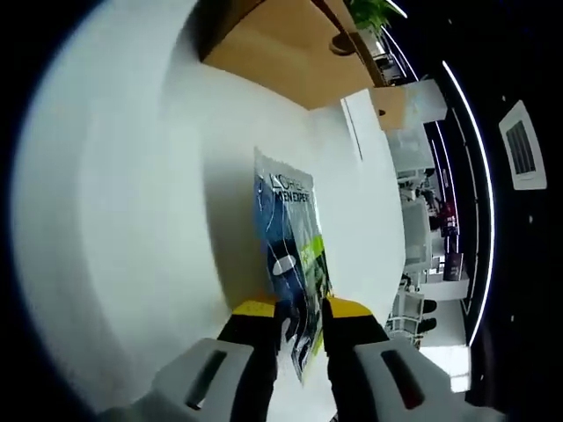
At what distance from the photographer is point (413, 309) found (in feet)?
6.546

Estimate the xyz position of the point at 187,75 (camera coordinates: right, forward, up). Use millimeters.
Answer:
(-80, 92, 105)

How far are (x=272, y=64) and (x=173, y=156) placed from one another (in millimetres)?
112

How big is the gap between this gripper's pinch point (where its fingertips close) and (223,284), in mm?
61

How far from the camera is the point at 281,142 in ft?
0.545

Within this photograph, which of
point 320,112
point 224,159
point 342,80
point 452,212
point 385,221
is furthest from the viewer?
point 452,212

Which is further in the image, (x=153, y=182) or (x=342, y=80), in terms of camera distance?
(x=342, y=80)

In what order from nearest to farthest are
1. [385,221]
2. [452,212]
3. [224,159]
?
1. [224,159]
2. [385,221]
3. [452,212]

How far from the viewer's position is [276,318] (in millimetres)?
82

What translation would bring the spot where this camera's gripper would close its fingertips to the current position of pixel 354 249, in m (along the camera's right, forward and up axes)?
(0.077, 0.137, 0.003)

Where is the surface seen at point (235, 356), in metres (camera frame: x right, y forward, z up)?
(-0.023, 0.053, -0.054)

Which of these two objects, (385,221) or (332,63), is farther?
(385,221)

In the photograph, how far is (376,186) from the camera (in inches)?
16.87

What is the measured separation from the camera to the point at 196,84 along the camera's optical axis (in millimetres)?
99

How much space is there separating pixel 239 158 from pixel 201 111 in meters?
0.047

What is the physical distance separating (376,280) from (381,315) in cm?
12.4

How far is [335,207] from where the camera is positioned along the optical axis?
232 mm

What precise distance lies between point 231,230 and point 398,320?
10.712 feet

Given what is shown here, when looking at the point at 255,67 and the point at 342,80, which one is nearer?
the point at 255,67

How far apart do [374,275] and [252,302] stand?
31.9 cm

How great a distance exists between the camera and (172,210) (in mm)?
87

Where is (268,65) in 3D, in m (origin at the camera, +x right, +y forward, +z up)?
(-0.022, 0.120, 0.129)

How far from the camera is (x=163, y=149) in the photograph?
0.083 m

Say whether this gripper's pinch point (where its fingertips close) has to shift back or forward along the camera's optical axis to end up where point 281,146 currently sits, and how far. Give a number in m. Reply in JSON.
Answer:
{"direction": "forward", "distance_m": 0.037}

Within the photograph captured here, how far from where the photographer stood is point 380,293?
14.72 inches

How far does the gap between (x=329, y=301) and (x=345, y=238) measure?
154 mm

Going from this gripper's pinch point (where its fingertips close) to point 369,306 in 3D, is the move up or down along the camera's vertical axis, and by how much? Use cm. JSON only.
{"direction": "down", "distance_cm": 12.2}
